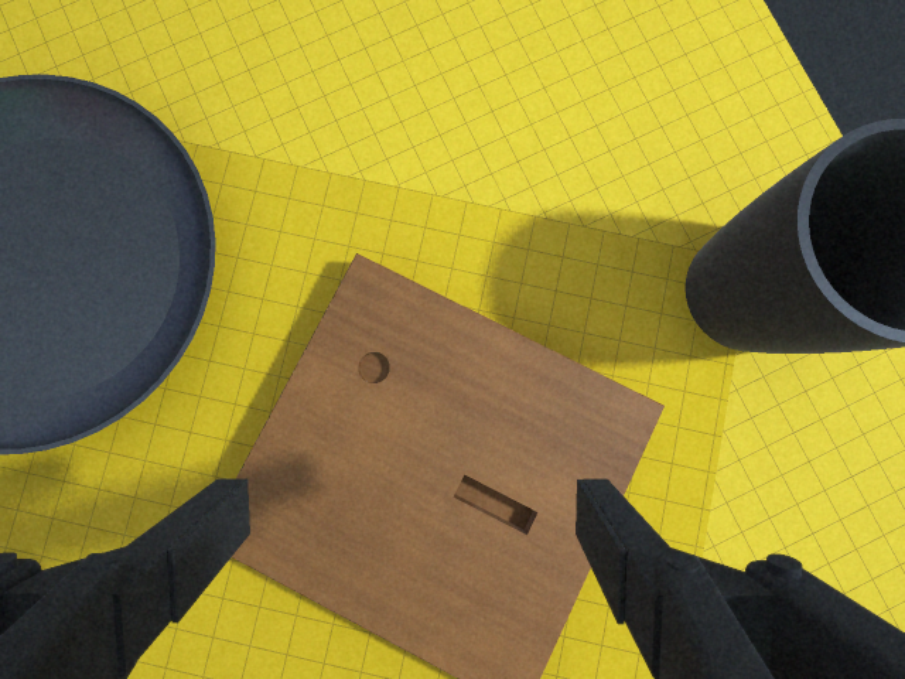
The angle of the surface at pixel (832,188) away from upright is 3°.
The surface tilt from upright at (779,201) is 1°.
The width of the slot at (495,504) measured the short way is 0.4 in.
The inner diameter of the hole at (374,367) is 0.5 in.
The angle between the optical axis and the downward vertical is 6°.
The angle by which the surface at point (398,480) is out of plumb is 90°.
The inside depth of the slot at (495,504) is 0.3 in.
